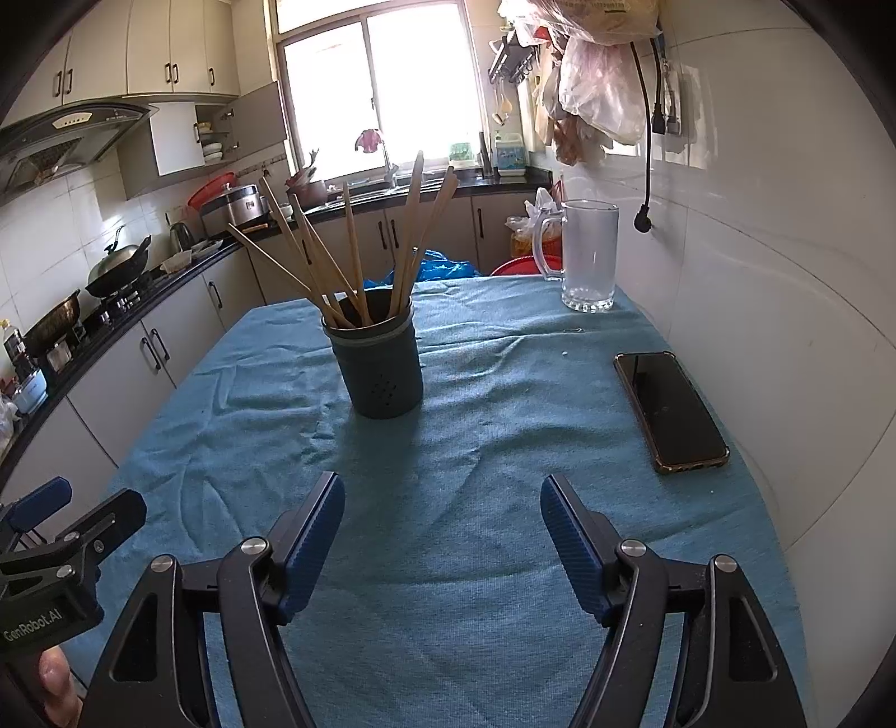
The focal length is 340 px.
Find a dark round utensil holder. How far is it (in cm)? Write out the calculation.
Position in the image: (378, 357)
Opposite edges: (340, 369), (415, 340)
Size in pixels = √((415 - 340)² + (369 - 340)²) = 80 px
True size ≈ 7.2 cm
Depth = focal length × true size / size in pixels = 340 × 7.2 / 80 = 30.6 cm
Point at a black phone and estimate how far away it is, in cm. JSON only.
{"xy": [679, 428], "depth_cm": 25.3}
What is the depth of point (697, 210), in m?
0.37
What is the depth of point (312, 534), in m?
0.08
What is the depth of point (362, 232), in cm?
136.2
